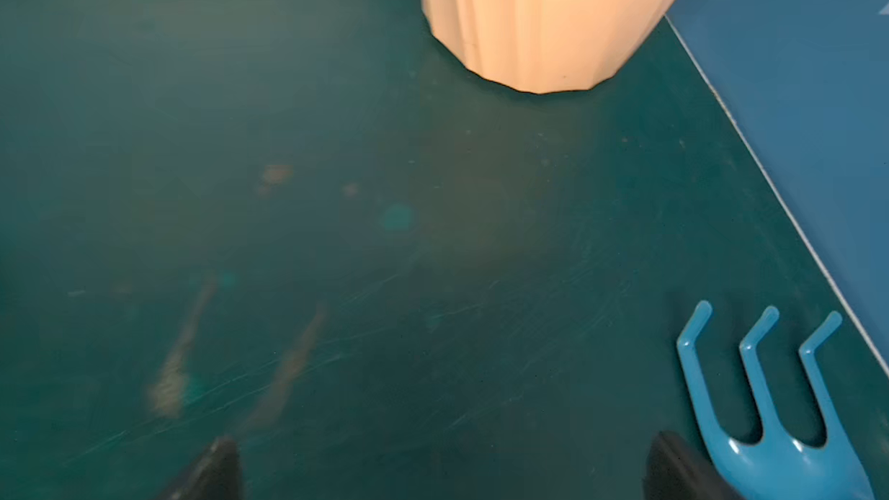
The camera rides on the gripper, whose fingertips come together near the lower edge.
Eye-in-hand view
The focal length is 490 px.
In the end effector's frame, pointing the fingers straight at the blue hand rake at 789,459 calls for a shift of 16 centimetres right and 11 centimetres down.
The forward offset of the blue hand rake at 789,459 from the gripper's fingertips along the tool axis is 9 centimetres.
